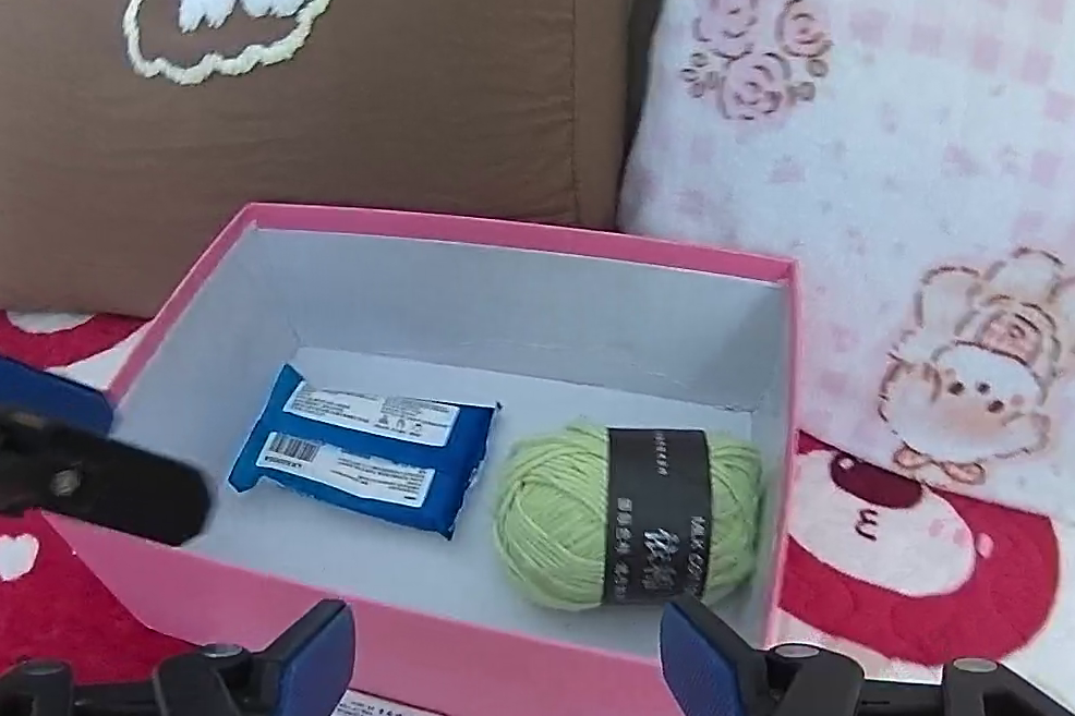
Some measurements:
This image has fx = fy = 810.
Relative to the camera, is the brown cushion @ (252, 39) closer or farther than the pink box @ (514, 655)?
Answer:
Farther.
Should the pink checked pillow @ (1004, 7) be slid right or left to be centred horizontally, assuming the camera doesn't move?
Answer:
Left.
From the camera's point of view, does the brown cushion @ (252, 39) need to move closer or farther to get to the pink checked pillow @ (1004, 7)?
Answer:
Closer.
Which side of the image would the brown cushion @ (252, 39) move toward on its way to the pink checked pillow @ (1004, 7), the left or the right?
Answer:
Right.
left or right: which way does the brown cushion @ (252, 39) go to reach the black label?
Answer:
Right.
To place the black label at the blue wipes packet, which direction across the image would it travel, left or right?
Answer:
Left.
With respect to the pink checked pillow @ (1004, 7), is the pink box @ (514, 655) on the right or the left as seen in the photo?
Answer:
Left.
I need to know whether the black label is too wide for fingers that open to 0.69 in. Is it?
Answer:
Yes.
